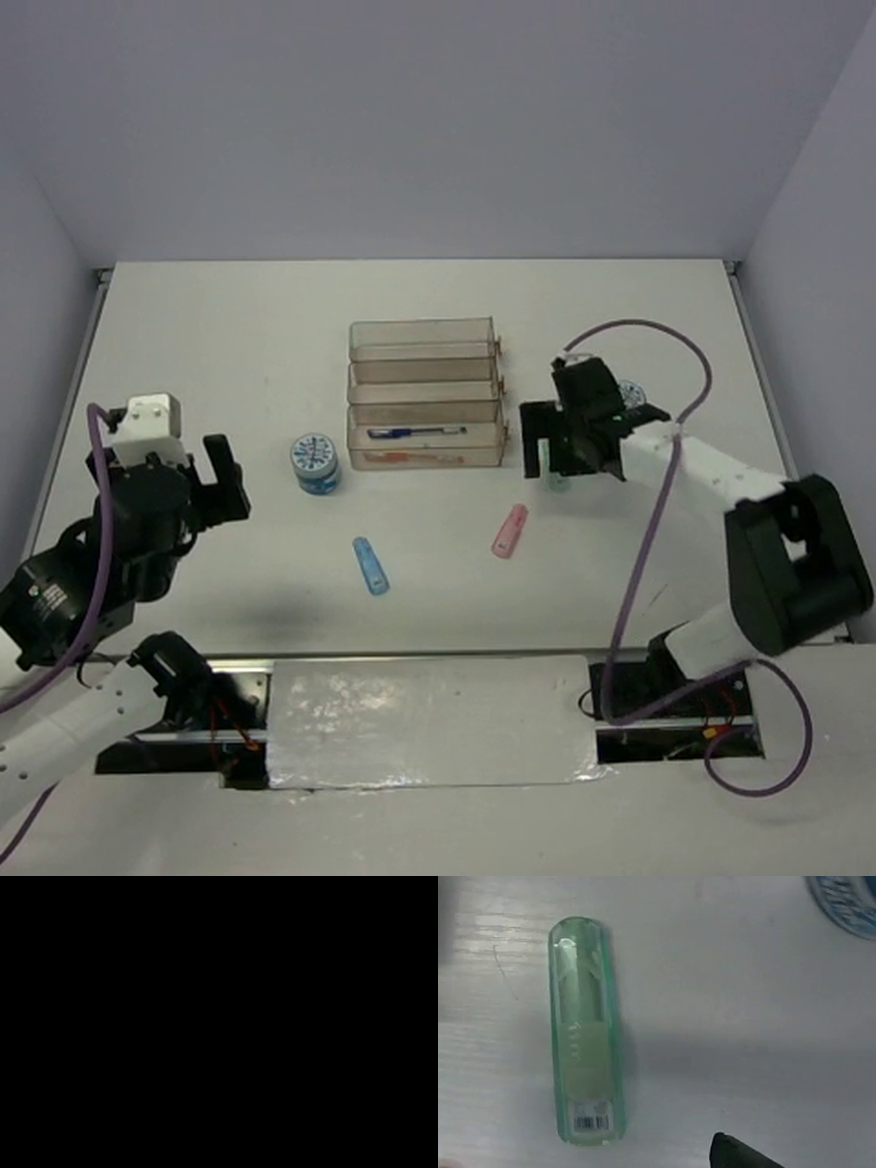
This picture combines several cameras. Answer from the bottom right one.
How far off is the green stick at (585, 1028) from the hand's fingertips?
2.1 inches
